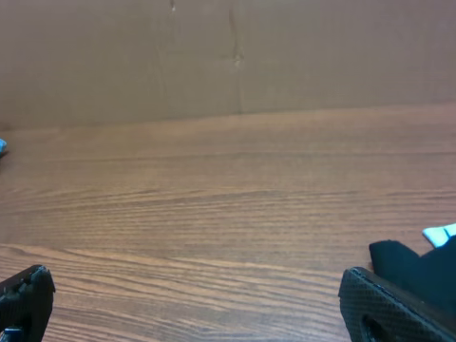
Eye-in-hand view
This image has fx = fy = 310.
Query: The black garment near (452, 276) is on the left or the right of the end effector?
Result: From what I can see, right.
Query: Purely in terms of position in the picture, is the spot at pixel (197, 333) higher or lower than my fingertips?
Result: The spot at pixel (197, 333) is lower in the picture.
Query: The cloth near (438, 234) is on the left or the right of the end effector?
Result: From what I can see, right.
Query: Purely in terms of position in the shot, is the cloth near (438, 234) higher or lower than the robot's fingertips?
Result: In the shot, the cloth near (438, 234) appears higher than the robot's fingertips.
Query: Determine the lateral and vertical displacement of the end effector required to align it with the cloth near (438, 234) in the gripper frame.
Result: The gripper should go 0.227 m to the right and 0.103 m down.
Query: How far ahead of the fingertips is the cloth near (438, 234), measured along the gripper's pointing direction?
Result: 0.166 m along the approach axis.
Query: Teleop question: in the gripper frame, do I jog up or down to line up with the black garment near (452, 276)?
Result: You'd move down.
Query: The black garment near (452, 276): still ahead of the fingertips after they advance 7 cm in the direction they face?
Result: yes
